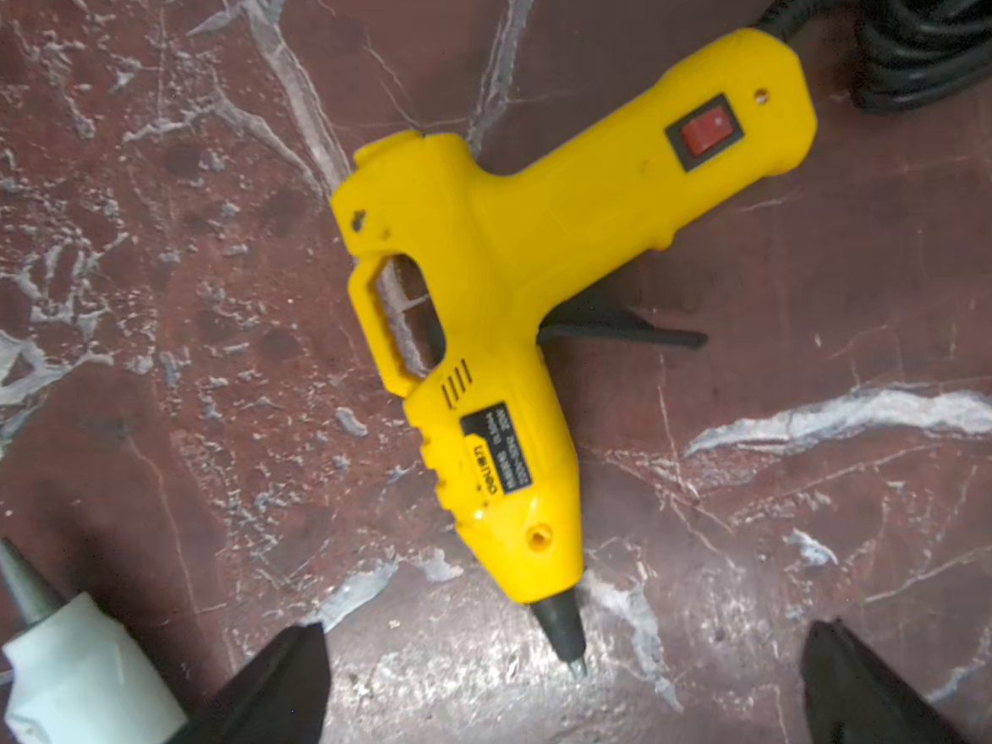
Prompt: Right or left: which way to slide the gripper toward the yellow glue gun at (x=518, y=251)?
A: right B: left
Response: B

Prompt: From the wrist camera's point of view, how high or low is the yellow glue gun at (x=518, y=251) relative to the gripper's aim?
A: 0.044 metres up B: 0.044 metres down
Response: A

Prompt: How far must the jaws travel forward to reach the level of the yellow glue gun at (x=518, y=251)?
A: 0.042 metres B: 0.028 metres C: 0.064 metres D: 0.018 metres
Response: C

